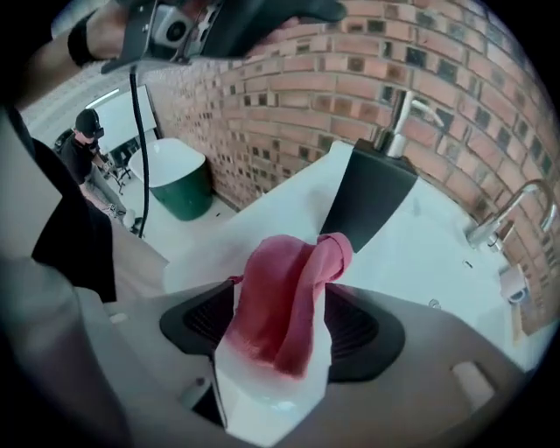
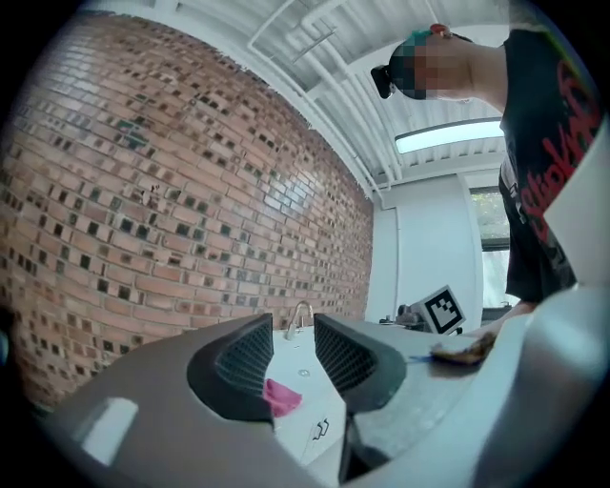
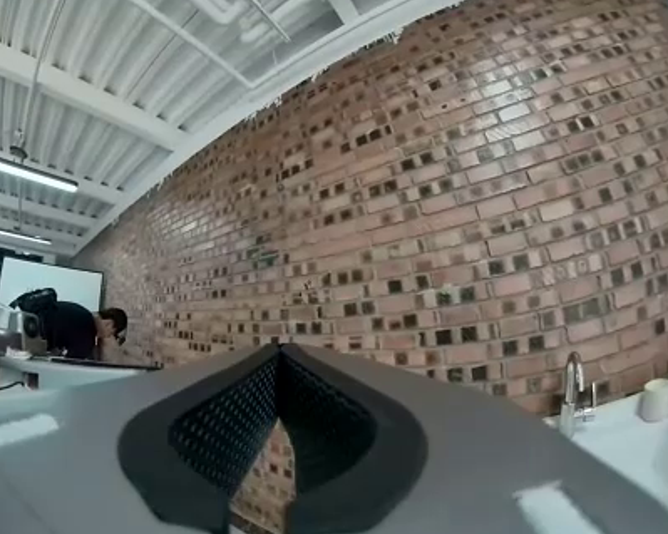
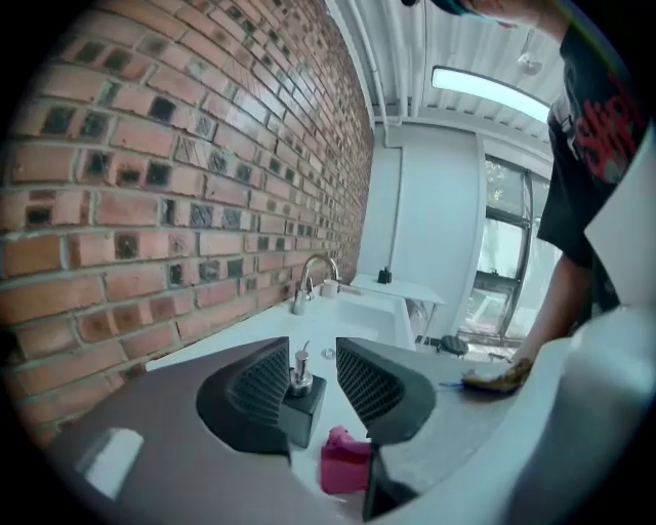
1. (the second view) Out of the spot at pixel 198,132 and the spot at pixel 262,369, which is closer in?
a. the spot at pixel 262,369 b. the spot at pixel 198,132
a
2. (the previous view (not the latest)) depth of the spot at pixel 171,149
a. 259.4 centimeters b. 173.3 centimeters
b
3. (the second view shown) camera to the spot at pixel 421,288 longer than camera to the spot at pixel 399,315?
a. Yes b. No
a
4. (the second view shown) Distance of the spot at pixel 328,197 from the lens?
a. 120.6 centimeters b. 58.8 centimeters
a
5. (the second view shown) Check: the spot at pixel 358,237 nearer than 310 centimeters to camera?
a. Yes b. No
a
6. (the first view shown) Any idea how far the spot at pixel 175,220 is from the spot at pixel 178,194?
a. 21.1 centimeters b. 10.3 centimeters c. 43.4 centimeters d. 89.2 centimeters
c
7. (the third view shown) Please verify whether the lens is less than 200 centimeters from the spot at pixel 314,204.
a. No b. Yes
b
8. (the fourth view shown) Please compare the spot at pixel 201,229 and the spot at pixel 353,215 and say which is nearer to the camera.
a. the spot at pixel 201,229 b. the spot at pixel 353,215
a
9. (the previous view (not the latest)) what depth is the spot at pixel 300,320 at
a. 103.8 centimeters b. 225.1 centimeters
a
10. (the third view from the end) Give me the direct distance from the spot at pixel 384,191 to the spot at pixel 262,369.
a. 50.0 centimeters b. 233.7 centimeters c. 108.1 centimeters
b
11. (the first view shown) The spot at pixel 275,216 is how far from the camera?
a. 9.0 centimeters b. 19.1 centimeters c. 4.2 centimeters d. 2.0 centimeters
b
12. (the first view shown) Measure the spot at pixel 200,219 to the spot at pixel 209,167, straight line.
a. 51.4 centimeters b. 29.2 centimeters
a
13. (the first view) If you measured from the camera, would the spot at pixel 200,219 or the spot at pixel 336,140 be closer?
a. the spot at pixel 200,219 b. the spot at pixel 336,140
b
